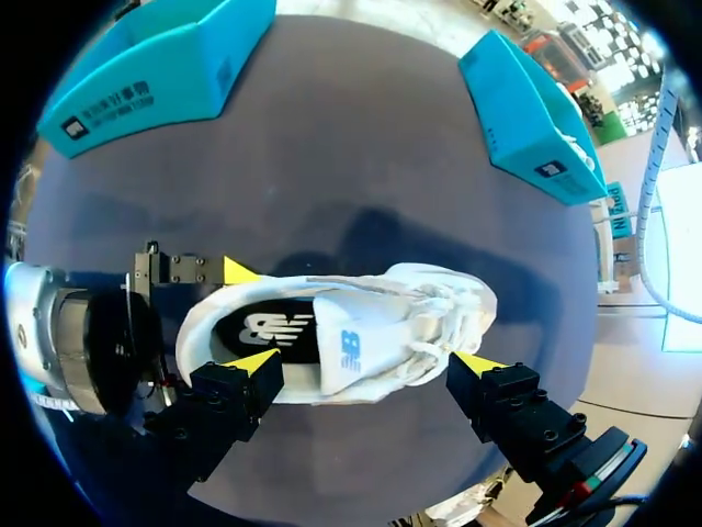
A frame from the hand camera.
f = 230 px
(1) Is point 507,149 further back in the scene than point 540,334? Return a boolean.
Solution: false
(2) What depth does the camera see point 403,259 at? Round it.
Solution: 25 centimeters
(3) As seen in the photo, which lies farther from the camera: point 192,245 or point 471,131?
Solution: point 471,131
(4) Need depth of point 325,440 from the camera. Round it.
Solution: 21 centimeters
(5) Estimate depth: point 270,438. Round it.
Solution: 19 centimeters
